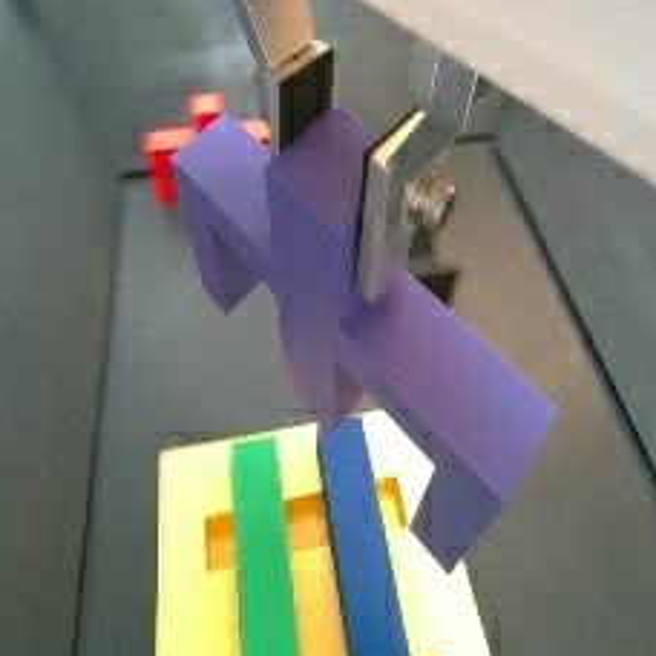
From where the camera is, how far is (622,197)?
0.63 m

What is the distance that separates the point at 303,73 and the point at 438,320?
0.254ft

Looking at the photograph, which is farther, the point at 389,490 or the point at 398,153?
the point at 389,490

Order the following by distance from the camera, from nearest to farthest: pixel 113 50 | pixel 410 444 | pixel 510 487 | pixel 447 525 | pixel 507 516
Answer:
pixel 510 487
pixel 447 525
pixel 410 444
pixel 507 516
pixel 113 50

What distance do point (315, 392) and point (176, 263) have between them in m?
0.39

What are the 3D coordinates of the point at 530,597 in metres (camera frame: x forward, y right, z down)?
(0.391, 0.173, 0.172)

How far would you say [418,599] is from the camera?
0.34 metres

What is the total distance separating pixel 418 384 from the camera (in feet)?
0.49

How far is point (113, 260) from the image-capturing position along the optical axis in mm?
540

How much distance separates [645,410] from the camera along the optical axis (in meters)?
0.47

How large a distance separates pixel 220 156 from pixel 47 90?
0.50 metres

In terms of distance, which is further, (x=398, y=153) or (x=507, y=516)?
(x=507, y=516)

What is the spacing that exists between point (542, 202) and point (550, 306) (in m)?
0.14

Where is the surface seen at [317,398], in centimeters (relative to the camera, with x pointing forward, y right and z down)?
(20.7, -0.5, 2.4)

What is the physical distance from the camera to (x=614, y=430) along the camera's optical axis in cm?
47.0

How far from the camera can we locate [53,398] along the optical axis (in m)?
0.40

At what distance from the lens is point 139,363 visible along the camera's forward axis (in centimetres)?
47.8

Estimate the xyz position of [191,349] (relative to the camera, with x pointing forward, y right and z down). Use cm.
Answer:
(49.0, -15.0, 1.8)

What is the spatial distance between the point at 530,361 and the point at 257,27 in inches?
18.03

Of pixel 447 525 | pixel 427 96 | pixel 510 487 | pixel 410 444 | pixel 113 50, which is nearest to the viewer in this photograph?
pixel 427 96

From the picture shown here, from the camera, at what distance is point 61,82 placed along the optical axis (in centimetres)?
57.7

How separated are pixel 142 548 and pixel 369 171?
368mm

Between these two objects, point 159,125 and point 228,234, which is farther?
point 159,125
